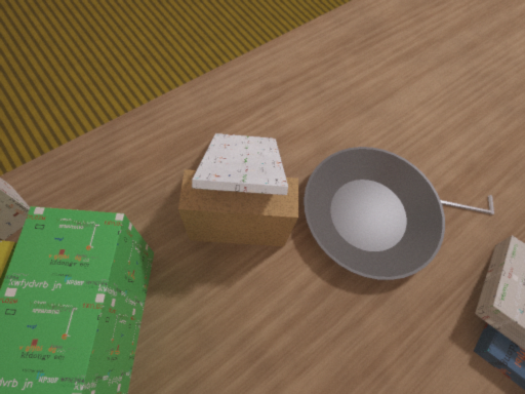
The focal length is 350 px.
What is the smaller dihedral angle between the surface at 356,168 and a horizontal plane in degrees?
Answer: 30
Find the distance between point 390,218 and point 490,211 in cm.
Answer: 13
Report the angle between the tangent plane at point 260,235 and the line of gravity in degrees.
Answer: 0
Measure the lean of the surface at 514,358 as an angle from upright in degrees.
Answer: 90
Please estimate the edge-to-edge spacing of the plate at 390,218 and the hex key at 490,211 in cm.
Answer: 2
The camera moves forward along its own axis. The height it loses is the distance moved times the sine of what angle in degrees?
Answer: 65
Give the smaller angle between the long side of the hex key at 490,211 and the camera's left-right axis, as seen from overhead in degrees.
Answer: 11
